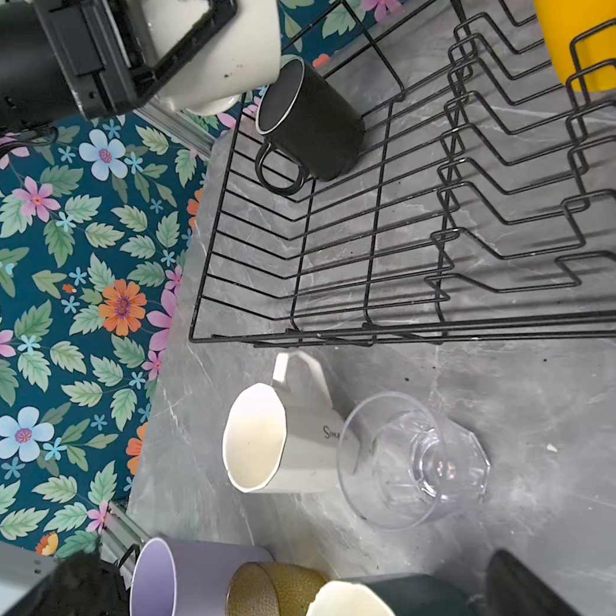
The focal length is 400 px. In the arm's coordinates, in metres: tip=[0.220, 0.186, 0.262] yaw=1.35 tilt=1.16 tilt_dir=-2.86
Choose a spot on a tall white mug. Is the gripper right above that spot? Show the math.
Tall white mug: at (301, 442)
Spot straight below the gripper: (586, 558)
Offset right in the image ≈ -0.146 m
Offset up in the image ≈ 0.078 m
Image right, in the arm's axes = (cos(yaw), sin(yaw)) = (cos(1.35), sin(1.35)) = (0.219, 0.976)
Image up, in the arm's axes = (-sin(yaw), cos(yaw)) = (-0.976, 0.219)
Move = offset right × image right + offset up × image up = -0.146 × (0.219, 0.976) + 0.078 × (-0.976, 0.219) = (-0.108, -0.125) m
Goal = tip + move = (0.220, 0.186) + (-0.108, -0.125) = (0.112, 0.061) m
Distance to move = √((-0.108)² + (-0.125)²) = 0.165 m
Lined up (within 0.02 m)? 0.165 ≥ 0.02, so no
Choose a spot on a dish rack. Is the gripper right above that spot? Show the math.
Dish rack: at (534, 208)
Spot straight below the gripper: (586, 558)
Offset right in the image ≈ 0.037 m (measured in the arm's xy plane; from this camera angle, the point appears left of the landing spot)
Offset up in the image ≈ 0.234 m
Image right, in the arm's axes = (cos(yaw), sin(yaw)) = (cos(1.35), sin(1.35)) = (0.219, 0.976)
Image up, in the arm's axes = (-sin(yaw), cos(yaw)) = (-0.976, 0.219)
Move = offset right × image right + offset up × image up = 0.037 × (0.219, 0.976) + 0.234 × (-0.976, 0.219) = (-0.220, 0.087) m
Goal = tip + move = (0.220, 0.186) + (-0.220, 0.087) = (0.000, 0.273) m
Distance to move = √((-0.220)² + 0.087²) = 0.237 m
Lined up (within 0.02 m)? 0.237 ≥ 0.02, so no
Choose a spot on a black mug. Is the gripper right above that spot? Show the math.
Black mug: at (309, 122)
Spot straight below the gripper: (586, 558)
Offset right in the image ≈ -0.108 m
Offset up in the image ≈ 0.388 m
Image right, in the arm's axes = (cos(yaw), sin(yaw)) = (cos(1.35), sin(1.35)) = (0.219, 0.976)
Image up, in the arm's axes = (-sin(yaw), cos(yaw)) = (-0.976, 0.219)
Move = offset right × image right + offset up × image up = -0.108 × (0.219, 0.976) + 0.388 × (-0.976, 0.219) = (-0.402, -0.020) m
Goal = tip + move = (0.220, 0.186) + (-0.402, -0.020) = (-0.182, 0.166) m
Distance to move = √((-0.402)² + (-0.020)²) = 0.402 m
Lined up (within 0.02 m)? 0.402 ≥ 0.02, so no
